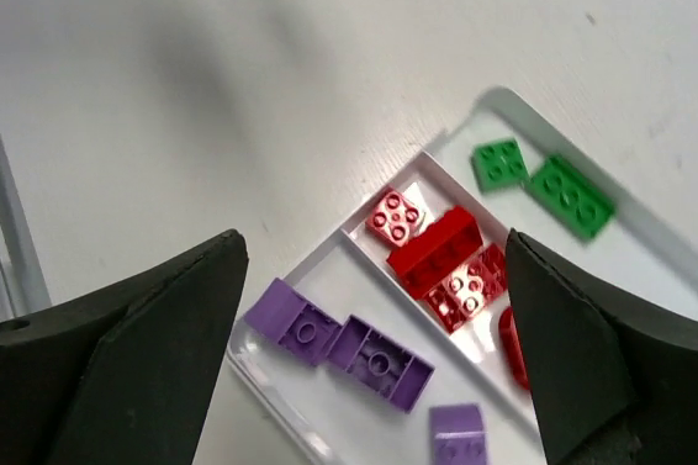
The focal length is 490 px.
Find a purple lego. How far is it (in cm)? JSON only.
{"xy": [368, 355], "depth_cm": 29.1}
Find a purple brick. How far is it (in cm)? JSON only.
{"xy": [456, 423], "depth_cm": 30.2}
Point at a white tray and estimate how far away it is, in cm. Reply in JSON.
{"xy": [349, 432], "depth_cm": 31.2}
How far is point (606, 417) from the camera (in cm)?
8.0
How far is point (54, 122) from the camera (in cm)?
37.8
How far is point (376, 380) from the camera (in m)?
0.286
